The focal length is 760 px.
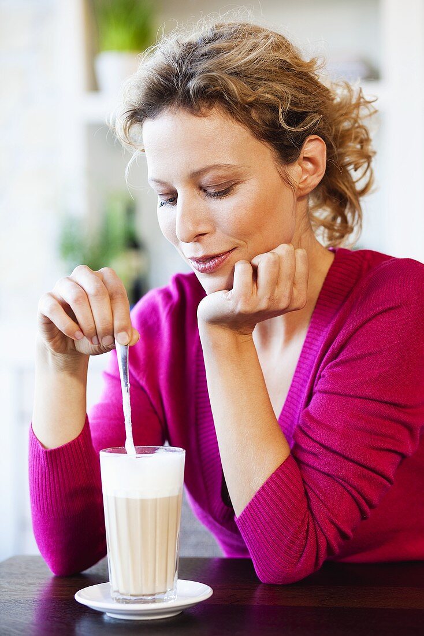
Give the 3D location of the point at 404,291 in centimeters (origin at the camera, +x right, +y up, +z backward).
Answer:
(31, 4, -121)

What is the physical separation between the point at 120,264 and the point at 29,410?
2.15 ft

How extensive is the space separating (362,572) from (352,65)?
224 cm

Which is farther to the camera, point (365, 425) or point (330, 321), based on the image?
point (330, 321)

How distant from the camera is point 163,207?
1281 millimetres

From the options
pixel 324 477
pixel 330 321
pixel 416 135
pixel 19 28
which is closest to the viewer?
pixel 324 477

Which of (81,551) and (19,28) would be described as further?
(19,28)

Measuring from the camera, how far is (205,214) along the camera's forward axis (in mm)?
1188

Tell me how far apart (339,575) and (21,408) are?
2.03 metres

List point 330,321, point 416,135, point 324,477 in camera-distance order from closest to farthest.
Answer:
point 324,477, point 330,321, point 416,135

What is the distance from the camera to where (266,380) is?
1.46 meters

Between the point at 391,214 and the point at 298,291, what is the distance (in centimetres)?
176

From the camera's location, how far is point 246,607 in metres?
0.90

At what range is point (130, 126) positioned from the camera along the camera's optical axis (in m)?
1.43

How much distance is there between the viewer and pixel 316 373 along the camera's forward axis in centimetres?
129

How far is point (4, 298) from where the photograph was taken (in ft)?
11.0

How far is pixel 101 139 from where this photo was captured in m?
3.07

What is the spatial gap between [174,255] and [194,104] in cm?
196

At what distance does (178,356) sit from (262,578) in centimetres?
57

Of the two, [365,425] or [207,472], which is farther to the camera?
[207,472]

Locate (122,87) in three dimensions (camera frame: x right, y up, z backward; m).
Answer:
(-0.16, 0.42, -1.40)

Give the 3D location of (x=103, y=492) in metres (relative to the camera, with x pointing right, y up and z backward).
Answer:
(-0.13, -0.21, -0.91)

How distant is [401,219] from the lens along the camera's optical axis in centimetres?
279
